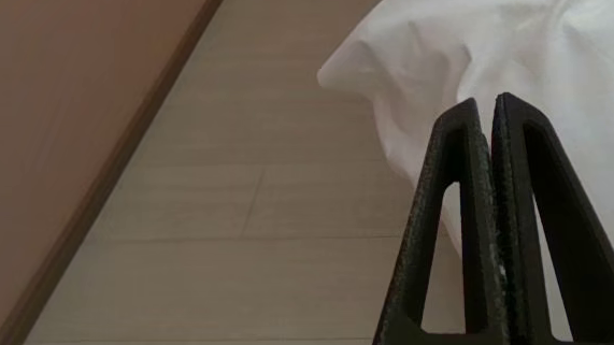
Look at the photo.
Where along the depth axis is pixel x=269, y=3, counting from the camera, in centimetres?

Around 182.2 cm.

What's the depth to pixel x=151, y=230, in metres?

Around 1.193 m.

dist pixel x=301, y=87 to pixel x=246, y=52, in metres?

Around 0.220 m.

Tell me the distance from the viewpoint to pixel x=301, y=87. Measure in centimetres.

Around 148.2 cm.

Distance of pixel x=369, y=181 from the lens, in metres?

Around 1.203 m.

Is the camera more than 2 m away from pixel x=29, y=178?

No.

